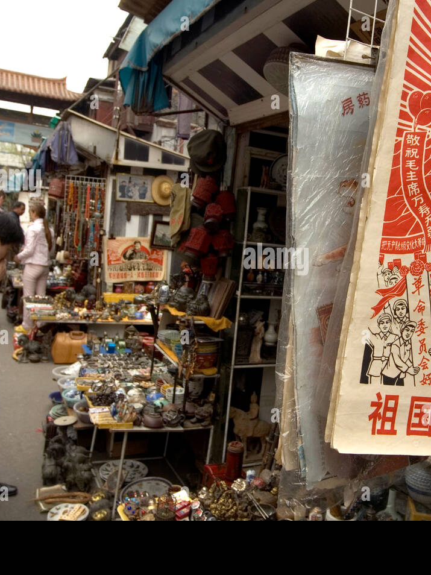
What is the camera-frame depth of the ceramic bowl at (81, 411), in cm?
489.5
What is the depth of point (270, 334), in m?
4.805
